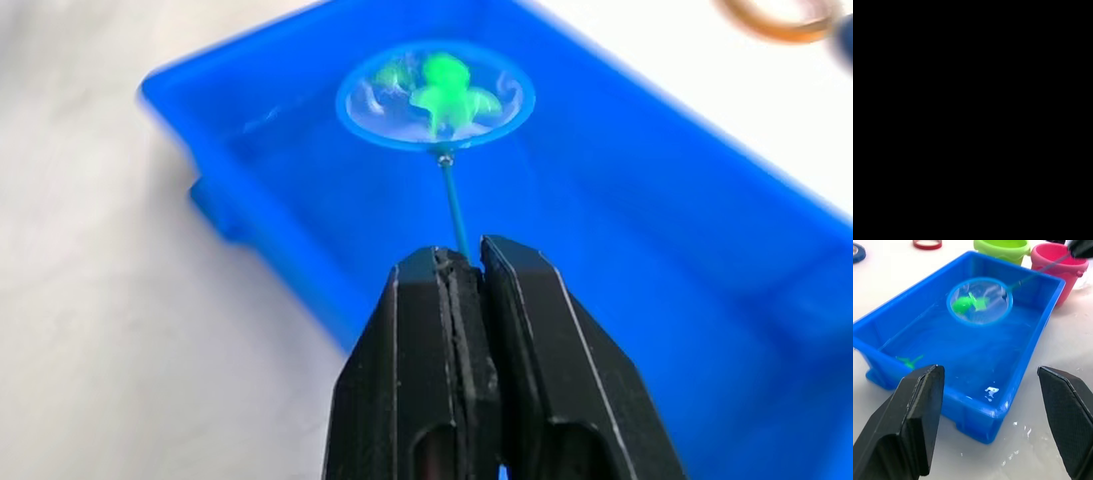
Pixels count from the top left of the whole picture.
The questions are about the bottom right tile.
From the spot at pixel (1078, 451), how far is the spot at pixel (1076, 272)?
A. 385 millimeters B. 678 millimeters
=> A. 385 millimeters
the camera and the spot at pixel (1076, 272) less than 600 millimeters apart?
A. Yes B. No
=> A. Yes
please estimate depth for the spot at pixel (1076, 336)
A. 358 millimeters B. 165 millimeters
=> A. 358 millimeters
How far apart, point to point, are the spot at pixel (1076, 336) and the spot at pixel (855, 402)?
A. 742 millimeters B. 365 millimeters
=> B. 365 millimeters
Say the depth of the spot at pixel (902, 456).
A. 38 millimeters B. 59 millimeters C. 16 millimeters D. 25 millimeters
=> B. 59 millimeters
